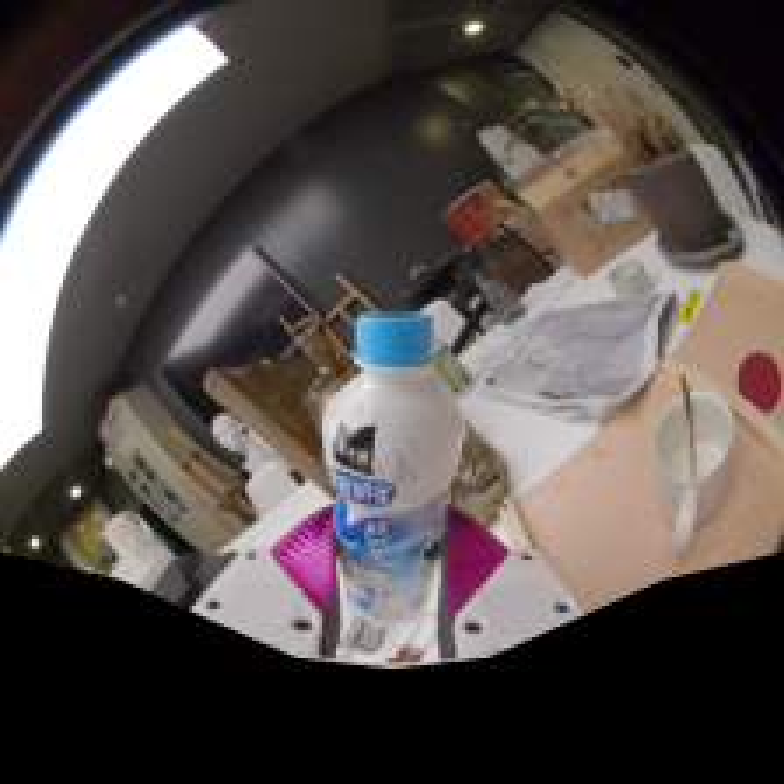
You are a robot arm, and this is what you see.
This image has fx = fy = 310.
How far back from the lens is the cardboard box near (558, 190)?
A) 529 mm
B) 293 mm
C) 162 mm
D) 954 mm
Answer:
A) 529 mm
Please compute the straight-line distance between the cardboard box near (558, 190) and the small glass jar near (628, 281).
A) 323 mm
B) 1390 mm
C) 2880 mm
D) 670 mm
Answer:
A) 323 mm
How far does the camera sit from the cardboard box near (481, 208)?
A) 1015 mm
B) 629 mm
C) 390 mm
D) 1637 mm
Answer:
D) 1637 mm
